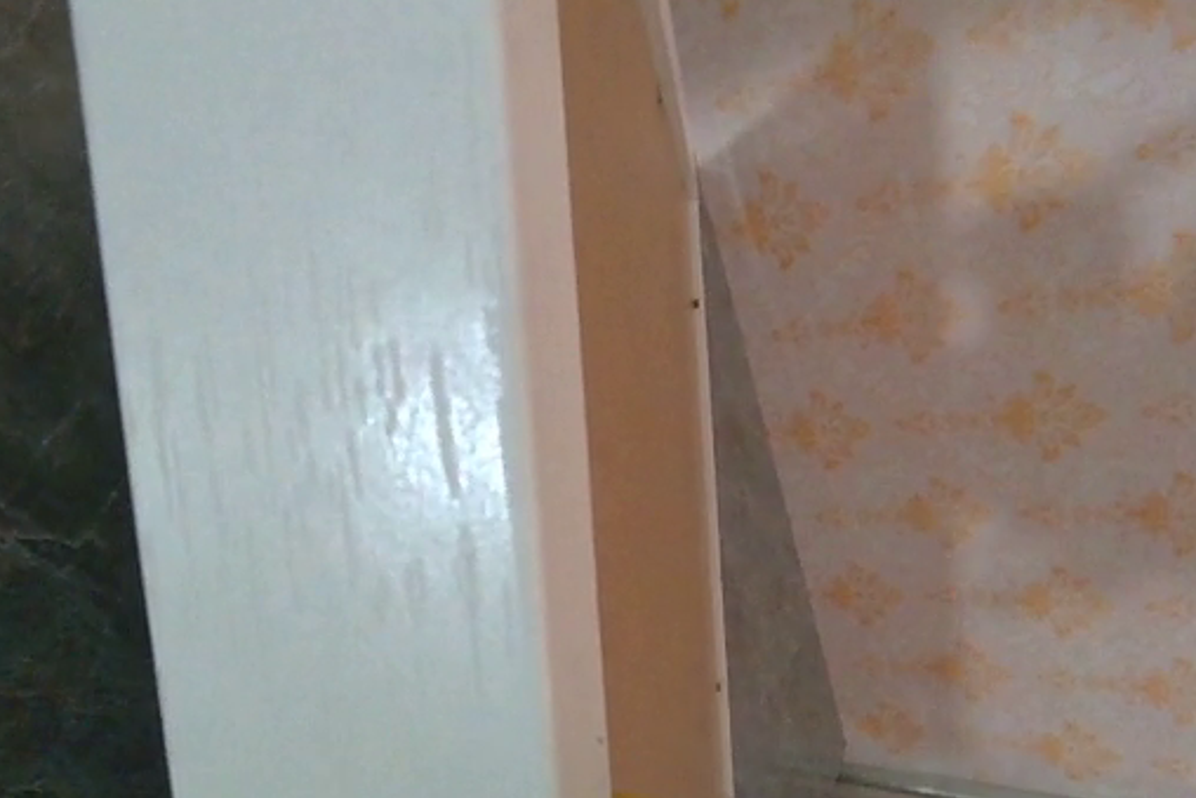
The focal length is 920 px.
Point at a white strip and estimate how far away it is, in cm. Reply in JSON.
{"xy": [328, 125], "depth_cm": 5.4}
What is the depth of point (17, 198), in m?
0.214
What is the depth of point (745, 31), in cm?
47.3
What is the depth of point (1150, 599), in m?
0.560
